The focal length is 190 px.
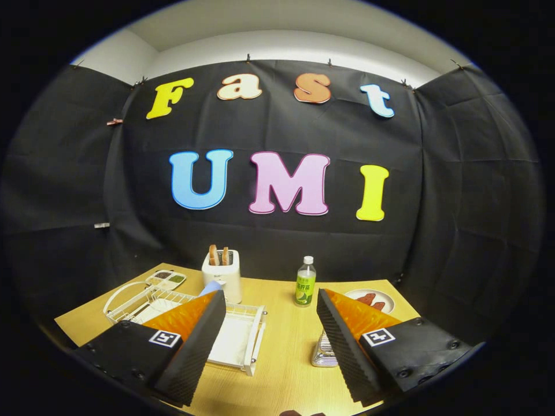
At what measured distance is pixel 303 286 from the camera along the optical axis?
1.786 ft

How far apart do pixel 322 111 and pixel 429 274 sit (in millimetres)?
1118

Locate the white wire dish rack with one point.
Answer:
[241, 341]

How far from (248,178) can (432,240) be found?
1.010 m

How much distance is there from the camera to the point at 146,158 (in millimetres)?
799

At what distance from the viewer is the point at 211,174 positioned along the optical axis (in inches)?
31.77

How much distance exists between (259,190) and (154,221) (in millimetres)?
578

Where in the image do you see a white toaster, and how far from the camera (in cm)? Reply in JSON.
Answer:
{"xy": [222, 274], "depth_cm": 51.8}

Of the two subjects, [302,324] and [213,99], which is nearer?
[302,324]

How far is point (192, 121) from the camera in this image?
790mm

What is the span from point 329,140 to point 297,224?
1.540 ft

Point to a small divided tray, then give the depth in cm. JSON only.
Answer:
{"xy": [166, 278], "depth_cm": 63.9}

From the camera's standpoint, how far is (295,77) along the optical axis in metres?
0.772

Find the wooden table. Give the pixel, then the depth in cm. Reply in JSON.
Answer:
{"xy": [284, 346], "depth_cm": 35.9}

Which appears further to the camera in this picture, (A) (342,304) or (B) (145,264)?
(B) (145,264)

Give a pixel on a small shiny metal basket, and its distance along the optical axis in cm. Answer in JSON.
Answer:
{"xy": [324, 353], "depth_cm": 28.8}

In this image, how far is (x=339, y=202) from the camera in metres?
0.822

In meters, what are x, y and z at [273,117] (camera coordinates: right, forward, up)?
(-0.019, 0.794, 0.487)

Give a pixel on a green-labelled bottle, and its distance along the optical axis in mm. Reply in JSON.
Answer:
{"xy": [306, 283], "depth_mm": 540}

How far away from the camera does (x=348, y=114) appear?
2.588 feet

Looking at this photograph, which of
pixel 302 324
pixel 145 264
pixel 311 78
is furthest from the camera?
pixel 145 264

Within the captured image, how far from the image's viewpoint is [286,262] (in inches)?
32.99

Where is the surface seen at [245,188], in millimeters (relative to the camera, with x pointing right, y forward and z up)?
(-140, 815, 98)
